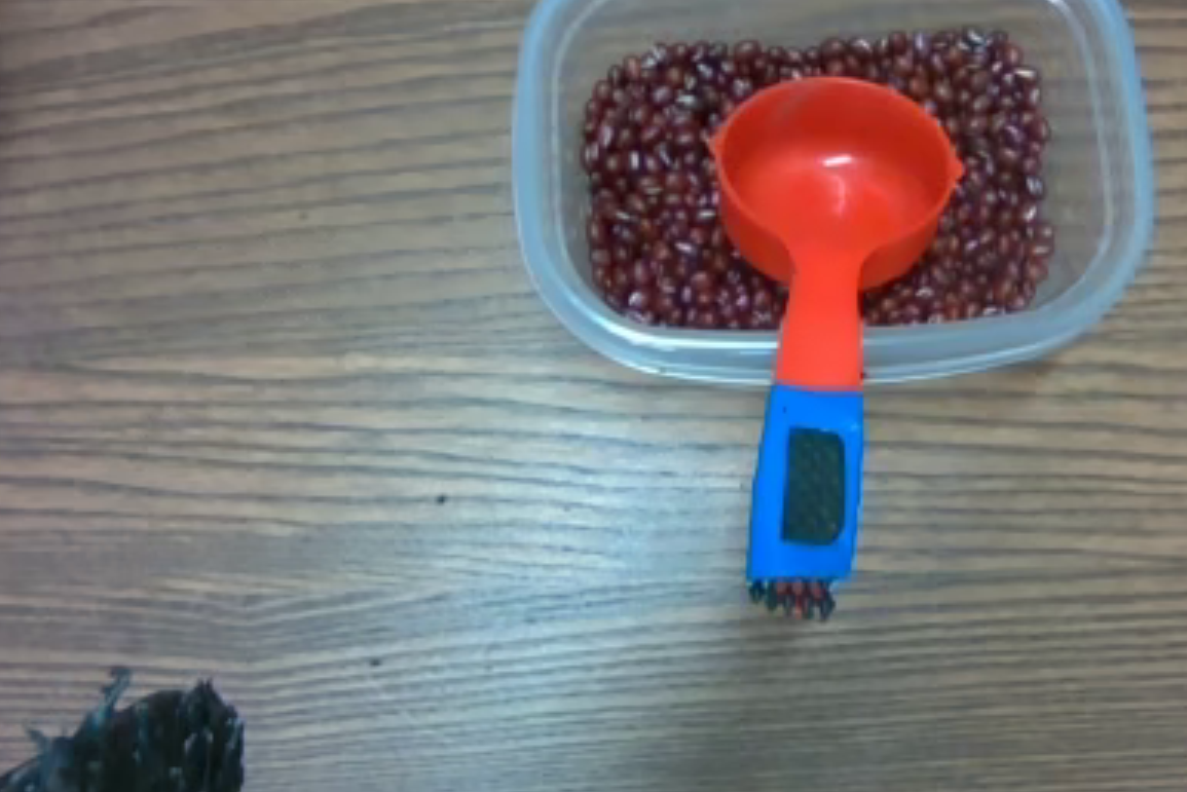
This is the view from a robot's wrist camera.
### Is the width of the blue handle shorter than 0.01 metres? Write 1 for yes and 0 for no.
0

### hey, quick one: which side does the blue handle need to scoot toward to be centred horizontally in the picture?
left

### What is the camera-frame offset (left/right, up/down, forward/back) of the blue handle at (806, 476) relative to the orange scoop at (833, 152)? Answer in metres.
0.014 metres to the left; 0.087 metres down; 0.079 metres back

